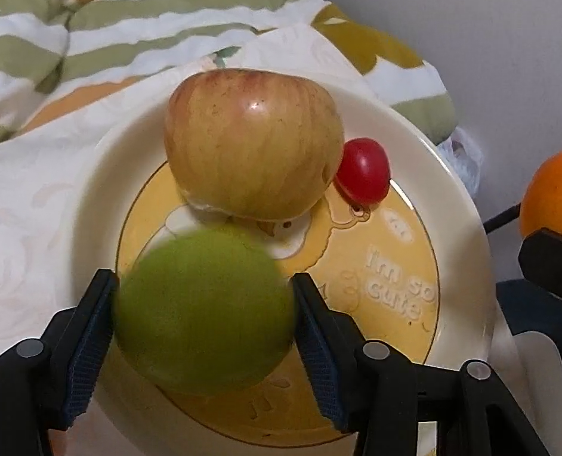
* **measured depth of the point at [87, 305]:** 3.5 inches
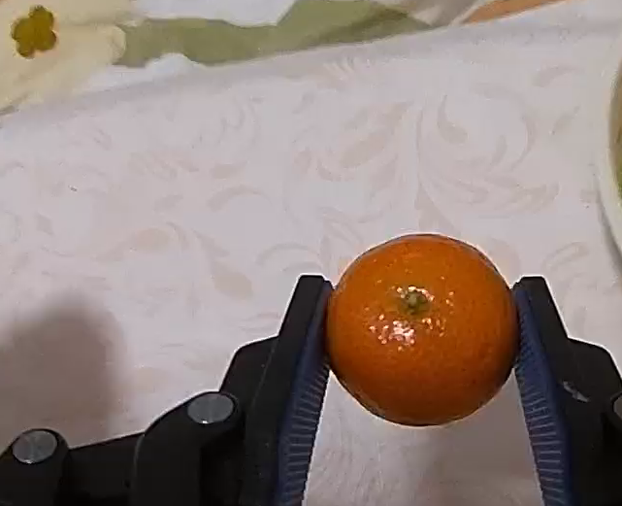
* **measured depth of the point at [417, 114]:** 9.7 inches
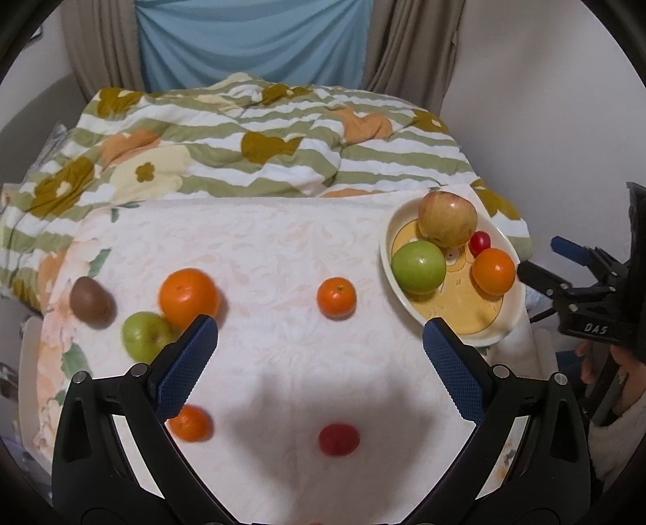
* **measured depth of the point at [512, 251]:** 10.2 inches
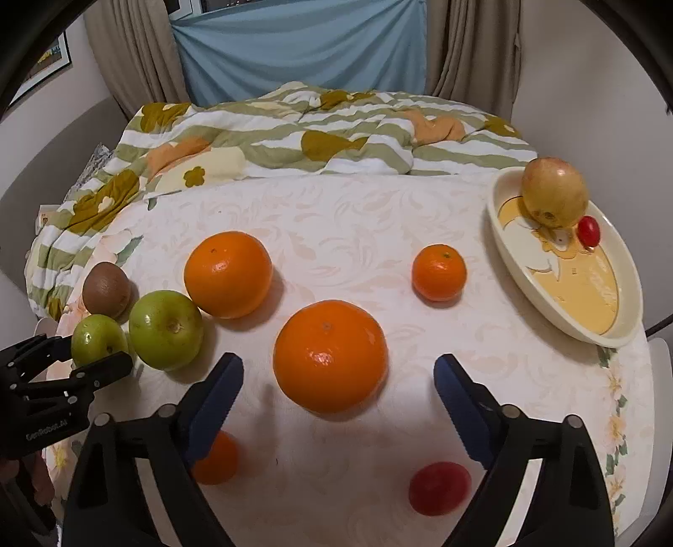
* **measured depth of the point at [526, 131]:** 30.1 inches
